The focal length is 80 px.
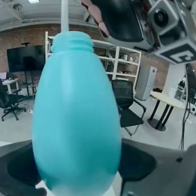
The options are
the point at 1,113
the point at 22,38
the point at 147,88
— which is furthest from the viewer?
the point at 147,88

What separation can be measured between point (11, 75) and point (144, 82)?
5.123 m

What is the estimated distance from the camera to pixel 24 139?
92.9cm

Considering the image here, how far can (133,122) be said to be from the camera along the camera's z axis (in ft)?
4.187

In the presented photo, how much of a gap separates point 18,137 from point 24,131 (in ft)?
0.601

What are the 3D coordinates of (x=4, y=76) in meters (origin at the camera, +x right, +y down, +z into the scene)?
(-2.915, -0.747, 1.496)

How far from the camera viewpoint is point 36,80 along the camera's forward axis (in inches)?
87.04

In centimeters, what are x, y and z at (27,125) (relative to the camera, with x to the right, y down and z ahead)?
(-140.1, 57.8, 122.1)

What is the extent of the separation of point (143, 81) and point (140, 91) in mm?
437

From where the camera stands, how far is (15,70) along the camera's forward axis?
1534 mm

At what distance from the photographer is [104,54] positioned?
9.185 ft

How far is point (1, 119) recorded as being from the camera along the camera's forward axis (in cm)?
104.1

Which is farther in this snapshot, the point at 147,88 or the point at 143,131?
the point at 147,88

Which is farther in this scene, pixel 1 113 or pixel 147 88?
pixel 147 88

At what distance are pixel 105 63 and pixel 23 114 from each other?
9.901 feet

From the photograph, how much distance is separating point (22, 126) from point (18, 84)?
1791 mm

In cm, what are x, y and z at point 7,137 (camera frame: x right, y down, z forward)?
(-154.6, 72.7, 79.6)

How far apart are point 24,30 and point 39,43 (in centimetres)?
75.6

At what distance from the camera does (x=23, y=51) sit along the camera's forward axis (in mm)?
1455

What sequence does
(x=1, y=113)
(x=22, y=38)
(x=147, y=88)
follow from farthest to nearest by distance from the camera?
(x=147, y=88)
(x=22, y=38)
(x=1, y=113)

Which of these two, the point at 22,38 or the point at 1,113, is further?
the point at 22,38

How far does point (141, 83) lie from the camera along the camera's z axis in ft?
11.838

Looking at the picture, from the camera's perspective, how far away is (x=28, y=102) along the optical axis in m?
1.972
